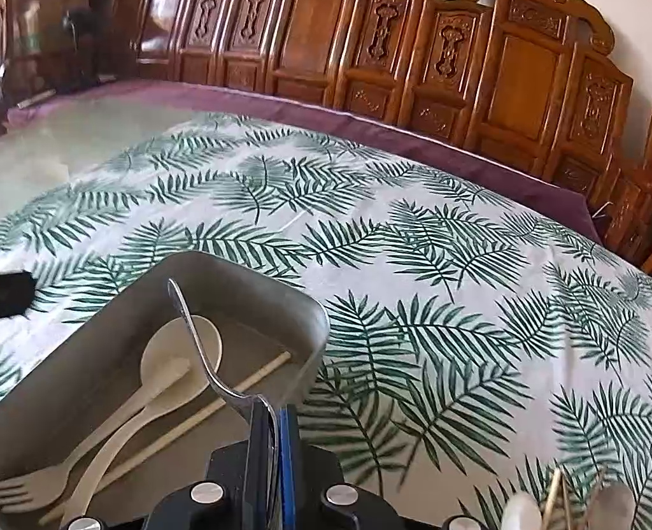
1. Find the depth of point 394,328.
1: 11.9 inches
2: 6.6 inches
1: 11.9 inches
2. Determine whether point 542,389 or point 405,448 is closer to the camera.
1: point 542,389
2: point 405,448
2: point 405,448
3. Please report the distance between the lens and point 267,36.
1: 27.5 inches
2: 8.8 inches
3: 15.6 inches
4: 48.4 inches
4: 48.4 inches
